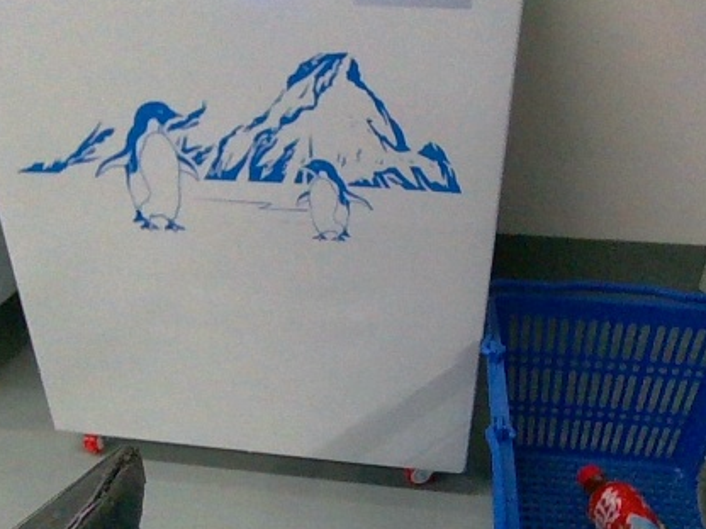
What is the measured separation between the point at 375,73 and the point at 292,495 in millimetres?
517

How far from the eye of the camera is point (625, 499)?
735 mm

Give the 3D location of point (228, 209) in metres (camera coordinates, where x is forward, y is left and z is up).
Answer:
(0.670, 0.122, 0.053)

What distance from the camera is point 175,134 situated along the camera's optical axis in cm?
65.3

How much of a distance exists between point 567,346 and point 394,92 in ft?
1.385

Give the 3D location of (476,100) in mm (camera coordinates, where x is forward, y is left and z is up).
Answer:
(597, -107, 141)

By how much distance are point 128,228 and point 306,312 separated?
201 mm

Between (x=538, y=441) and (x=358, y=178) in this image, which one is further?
(x=538, y=441)

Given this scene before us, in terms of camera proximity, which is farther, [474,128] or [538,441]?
[538,441]

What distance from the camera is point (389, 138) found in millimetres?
629

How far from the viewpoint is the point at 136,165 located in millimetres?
670

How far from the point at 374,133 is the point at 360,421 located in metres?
0.327

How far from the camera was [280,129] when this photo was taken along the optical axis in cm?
63.7

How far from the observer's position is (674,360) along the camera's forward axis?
2.725 ft

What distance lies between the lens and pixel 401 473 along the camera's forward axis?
0.857 m

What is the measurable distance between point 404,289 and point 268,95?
0.226 meters

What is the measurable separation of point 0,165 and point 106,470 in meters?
0.689

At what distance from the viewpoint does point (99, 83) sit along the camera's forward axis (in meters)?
0.634

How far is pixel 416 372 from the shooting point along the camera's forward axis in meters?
0.723

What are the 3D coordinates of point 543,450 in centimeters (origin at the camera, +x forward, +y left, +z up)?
(90.1, -26.1, -25.4)

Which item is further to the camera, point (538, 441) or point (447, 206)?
point (538, 441)
